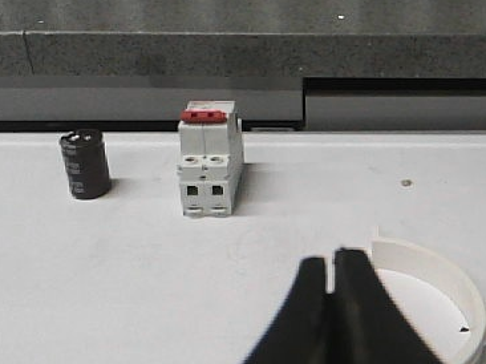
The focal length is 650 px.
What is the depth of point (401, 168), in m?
0.532
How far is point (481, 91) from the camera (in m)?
0.584
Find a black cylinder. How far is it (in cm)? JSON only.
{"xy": [84, 162], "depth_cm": 48.1}
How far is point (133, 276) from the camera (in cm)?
41.1
